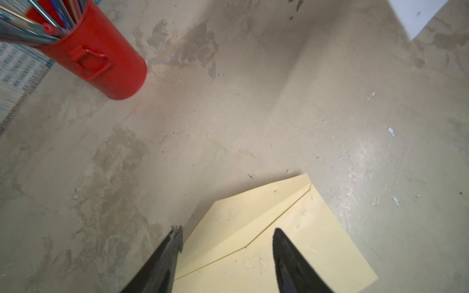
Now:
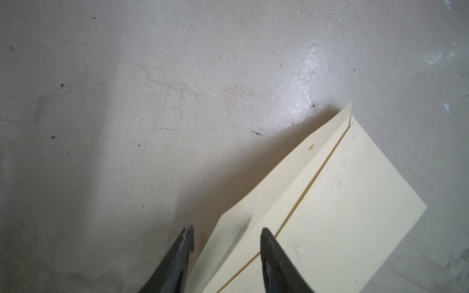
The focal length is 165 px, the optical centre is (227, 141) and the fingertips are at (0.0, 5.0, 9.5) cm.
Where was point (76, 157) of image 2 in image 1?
[167, 162]
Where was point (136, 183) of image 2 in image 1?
[185, 182]
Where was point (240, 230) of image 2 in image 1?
[225, 220]
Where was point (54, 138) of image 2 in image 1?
[163, 152]
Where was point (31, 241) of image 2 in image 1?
[136, 193]
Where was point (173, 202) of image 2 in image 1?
[198, 198]
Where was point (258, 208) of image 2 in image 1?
[236, 210]
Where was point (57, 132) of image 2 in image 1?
[164, 150]
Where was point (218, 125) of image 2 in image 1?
[231, 166]
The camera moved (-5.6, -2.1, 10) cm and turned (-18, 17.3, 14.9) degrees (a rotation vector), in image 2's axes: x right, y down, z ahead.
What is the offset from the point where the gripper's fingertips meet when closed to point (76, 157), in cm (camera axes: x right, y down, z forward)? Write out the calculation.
Same point in image 1: (167, 162)
Lens distortion: small
Without the rotation = (167, 162) rotated by (18, -17.3, -14.9) degrees = (104, 134)
Shift in x = 104 - 76 = 28 px
Pixels from centre = 104 - 227 = -123 px
Depth = (focal length * move right - pixels from centre * move ahead) / shift = (165 * (-5.6) - (-123) * 10) / 28 = (-924 - (-1230)) / 28 = 306 / 28 = 10.9 cm
Right of the camera = (x - centre x) * depth / focal length = (76 - 227) * 10.9 / 165 = -10.0 cm
Down from the camera = (y - centre y) * depth / focal length = (157 - 141) * 10.9 / 165 = 1.1 cm
From the fingertips = (right, down, depth) - fingertips = (-10.0, 1.1, 10.9) - (0.0, 5.0, 9.5) = (-10.0, -3.9, 1.4) cm
If I closed now, would that point be between the fingertips? no
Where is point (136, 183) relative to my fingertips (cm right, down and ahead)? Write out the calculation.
Same point in image 1: (185, 182)
Lens distortion: small
Without the rotation = (185, 182) rotated by (18, -17.3, -14.9) degrees = (136, 148)
Shift in y = 148 - 183 = -35 px
Pixels from centre = 148 - 141 = 7 px
Depth = (focal length * move down - pixels from centre * move ahead) / shift = (165 * (-2.1) - 7 * 10) / (-35) = (-346.5 - 70) / (-35) = -416.5 / (-35) = 11.9 cm
Right of the camera ~ -6.5 cm
Down from the camera ~ 2.8 cm
From the fingertips = (right, down, depth) - fingertips = (-6.5, 2.8, 11.9) - (0.0, 5.0, 9.5) = (-6.5, -2.2, 2.4) cm
If I closed now, would that point be between the fingertips? no
